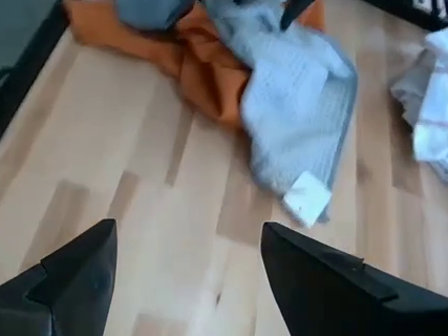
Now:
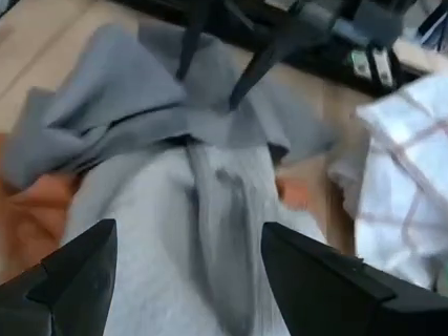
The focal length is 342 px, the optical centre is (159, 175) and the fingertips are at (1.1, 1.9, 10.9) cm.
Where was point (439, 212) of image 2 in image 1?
out of view
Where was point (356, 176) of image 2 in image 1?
[418, 92]
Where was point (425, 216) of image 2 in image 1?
out of view
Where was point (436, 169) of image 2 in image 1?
out of view
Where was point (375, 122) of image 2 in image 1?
[441, 46]
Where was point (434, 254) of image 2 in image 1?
out of view
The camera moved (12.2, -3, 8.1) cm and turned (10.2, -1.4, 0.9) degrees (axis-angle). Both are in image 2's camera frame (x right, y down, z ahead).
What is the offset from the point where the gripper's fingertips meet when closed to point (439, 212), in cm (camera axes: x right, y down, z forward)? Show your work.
In image 1: out of view, so can't triangulate
Depth ≈ 26.5 cm
Right of the camera ≈ 22.0 cm
Down from the camera ≈ 2.9 cm
From the fingertips = (right, down, depth) - fingertips = (22.0, 2.9, 26.5) - (1.1, 1.9, 10.9) = (20.9, 1.0, 15.6) cm
Is that point where the fingertips would close? no
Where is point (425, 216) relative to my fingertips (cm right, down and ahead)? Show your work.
In image 1: out of view, so can't triangulate
Depth ≈ 27.0 cm
Right of the camera ≈ 21.3 cm
Down from the camera ≈ 3.3 cm
From the fingertips = (right, down, depth) - fingertips = (21.3, 3.3, 27.0) - (1.1, 1.9, 10.9) = (20.2, 1.4, 16.1) cm
Is that point where the fingertips would close? no
